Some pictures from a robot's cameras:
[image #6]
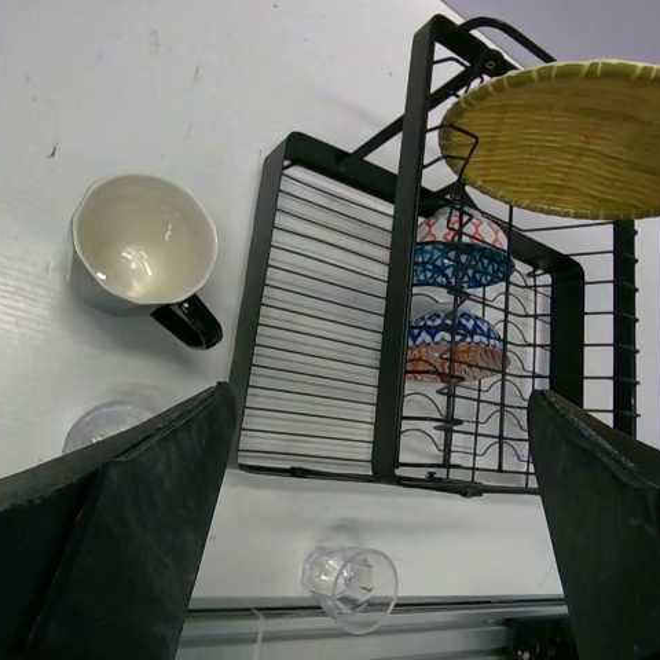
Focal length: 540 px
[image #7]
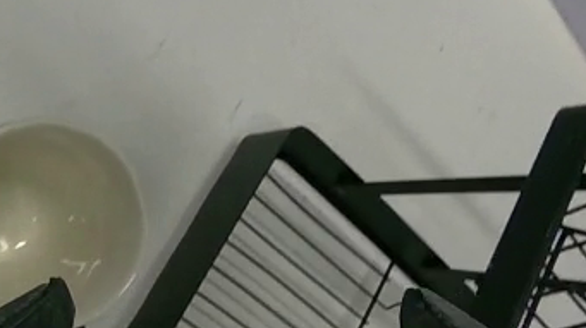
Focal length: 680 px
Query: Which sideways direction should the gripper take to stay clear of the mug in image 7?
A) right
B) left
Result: A) right
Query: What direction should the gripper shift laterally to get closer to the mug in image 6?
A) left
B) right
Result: A) left
